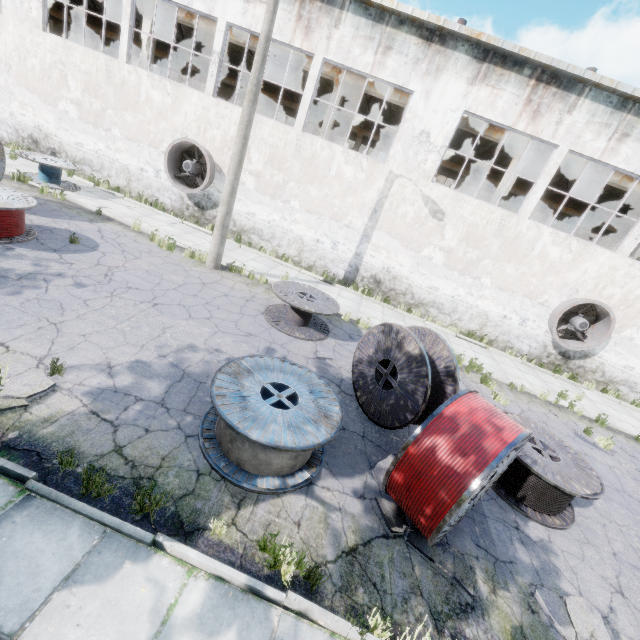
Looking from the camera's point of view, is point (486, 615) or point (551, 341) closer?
point (486, 615)

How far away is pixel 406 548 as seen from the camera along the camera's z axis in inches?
174

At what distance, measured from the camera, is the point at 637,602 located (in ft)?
16.3

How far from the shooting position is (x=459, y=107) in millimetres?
11977

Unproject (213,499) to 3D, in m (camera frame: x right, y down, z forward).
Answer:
(-1.36, 2.29, 4.08)

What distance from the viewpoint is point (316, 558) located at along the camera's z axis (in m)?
3.89

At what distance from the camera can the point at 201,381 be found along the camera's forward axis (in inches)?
233

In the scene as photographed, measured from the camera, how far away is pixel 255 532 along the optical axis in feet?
12.8

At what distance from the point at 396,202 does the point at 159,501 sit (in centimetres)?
1308

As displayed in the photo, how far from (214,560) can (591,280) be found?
52.8 feet

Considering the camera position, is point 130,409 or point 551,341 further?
point 551,341

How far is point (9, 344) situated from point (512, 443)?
24.5 ft

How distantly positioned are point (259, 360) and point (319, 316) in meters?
5.29

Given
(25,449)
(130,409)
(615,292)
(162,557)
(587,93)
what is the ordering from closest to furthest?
(162,557), (25,449), (130,409), (587,93), (615,292)

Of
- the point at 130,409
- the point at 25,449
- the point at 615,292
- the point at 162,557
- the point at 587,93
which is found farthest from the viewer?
the point at 615,292

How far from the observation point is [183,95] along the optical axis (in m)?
13.7

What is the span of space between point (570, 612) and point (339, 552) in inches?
132

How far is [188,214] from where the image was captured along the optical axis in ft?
50.5

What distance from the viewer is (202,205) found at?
15.1 metres

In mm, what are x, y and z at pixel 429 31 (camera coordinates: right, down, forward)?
(3903, -10283, 11406)

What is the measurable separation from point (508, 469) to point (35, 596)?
6937 mm

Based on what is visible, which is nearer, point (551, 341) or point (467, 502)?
point (467, 502)

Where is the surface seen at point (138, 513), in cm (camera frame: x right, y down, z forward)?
(-205, 219, 362)
